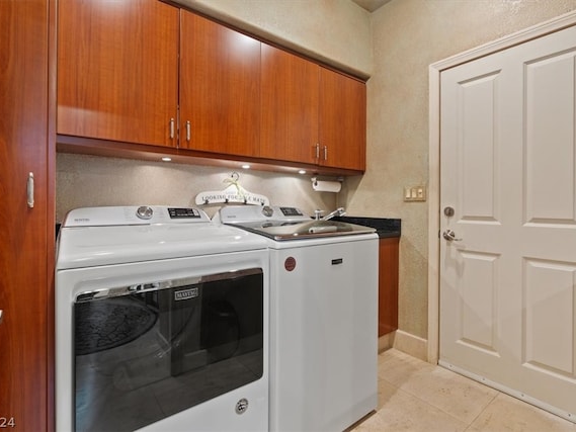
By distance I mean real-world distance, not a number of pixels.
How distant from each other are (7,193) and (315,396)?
134 cm

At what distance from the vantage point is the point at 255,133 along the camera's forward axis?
5.88 ft

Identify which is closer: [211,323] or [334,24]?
[211,323]

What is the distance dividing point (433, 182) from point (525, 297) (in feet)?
2.79

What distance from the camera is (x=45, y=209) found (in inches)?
31.7

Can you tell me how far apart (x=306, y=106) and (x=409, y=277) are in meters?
1.45

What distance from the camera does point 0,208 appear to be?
68 centimetres

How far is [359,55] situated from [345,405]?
7.77 ft

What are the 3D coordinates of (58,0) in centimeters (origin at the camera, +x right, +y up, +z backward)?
(-94, 88, -117)

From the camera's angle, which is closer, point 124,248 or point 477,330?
point 124,248

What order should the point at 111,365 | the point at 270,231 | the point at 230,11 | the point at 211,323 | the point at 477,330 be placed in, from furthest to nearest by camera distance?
the point at 477,330 → the point at 230,11 → the point at 270,231 → the point at 211,323 → the point at 111,365

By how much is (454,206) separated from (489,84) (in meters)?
0.77

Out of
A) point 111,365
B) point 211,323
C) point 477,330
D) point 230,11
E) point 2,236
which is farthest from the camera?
point 477,330

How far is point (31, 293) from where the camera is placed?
0.78 meters

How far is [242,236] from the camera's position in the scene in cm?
127

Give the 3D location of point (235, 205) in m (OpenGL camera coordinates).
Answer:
(-0.36, 0.07, -2.00)

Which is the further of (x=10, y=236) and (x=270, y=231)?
(x=270, y=231)

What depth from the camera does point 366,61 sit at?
2.40 meters

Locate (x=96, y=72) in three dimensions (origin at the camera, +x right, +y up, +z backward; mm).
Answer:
(-839, 629, -1263)

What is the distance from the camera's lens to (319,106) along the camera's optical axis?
212 centimetres

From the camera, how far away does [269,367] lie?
1.24 m

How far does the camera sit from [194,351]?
1.06 m

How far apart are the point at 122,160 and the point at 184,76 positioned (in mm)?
596
